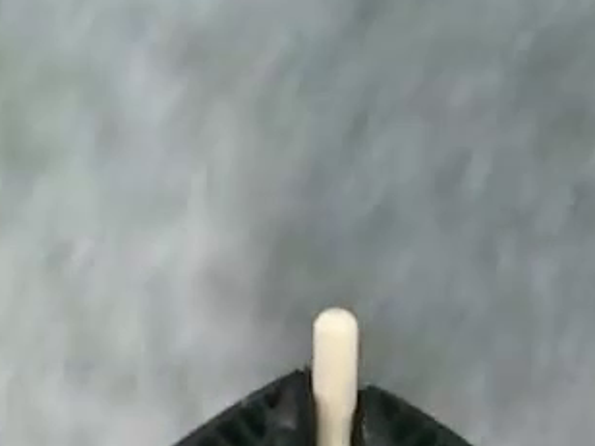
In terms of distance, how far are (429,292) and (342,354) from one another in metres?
0.015

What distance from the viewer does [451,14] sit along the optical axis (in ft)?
0.371

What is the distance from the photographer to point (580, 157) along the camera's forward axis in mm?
114

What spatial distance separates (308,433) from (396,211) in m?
0.032

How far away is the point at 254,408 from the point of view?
112mm

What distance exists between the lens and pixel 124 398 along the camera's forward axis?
132 millimetres

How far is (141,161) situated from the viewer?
0.123m

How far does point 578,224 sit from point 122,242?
64mm

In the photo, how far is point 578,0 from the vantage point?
0.110 metres

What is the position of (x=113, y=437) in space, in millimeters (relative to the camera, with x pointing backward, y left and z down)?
(-134, 28, 32)

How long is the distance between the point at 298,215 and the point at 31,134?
38 mm

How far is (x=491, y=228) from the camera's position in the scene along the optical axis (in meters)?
0.118

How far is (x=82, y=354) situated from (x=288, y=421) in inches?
1.51

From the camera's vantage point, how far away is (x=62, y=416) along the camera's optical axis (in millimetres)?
134

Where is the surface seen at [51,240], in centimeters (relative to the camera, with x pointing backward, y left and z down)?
(-12.8, 3.4, 0.3)

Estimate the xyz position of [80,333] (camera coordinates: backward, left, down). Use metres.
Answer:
(-0.130, 0.031, 0.016)

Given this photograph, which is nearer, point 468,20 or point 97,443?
point 468,20

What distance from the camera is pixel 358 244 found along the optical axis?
0.399ft

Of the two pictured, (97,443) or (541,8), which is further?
(97,443)
